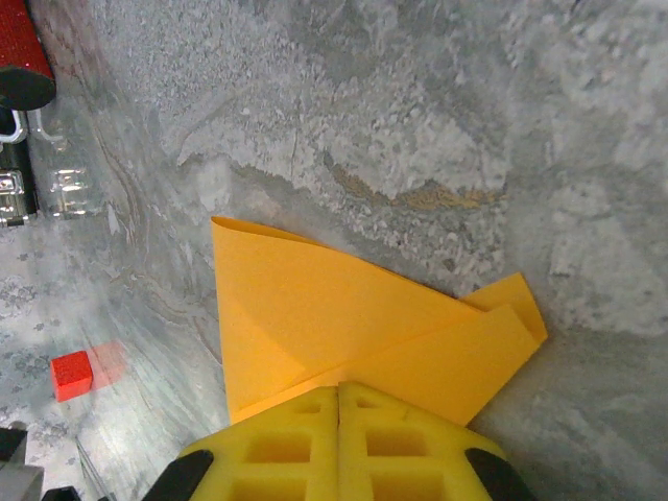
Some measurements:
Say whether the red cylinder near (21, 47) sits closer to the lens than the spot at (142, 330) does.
No
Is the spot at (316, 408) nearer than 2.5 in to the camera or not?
No
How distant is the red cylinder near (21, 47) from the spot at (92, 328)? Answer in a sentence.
Going straight from the spot at (92, 328) to the red cylinder near (21, 47) covers 8.5 in.
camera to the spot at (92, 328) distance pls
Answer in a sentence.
In camera coordinates, the spot at (92, 328) has a depth of 13.7 in.
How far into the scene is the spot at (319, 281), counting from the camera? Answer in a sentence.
The spot at (319, 281) lies at roughly 3.7 in from the camera.
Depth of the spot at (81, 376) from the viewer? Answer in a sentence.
Along the camera's viewing axis, the spot at (81, 376) is 15.4 in out.
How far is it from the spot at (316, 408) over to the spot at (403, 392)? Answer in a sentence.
The spot at (316, 408) and the spot at (403, 392) are 0.7 in apart.
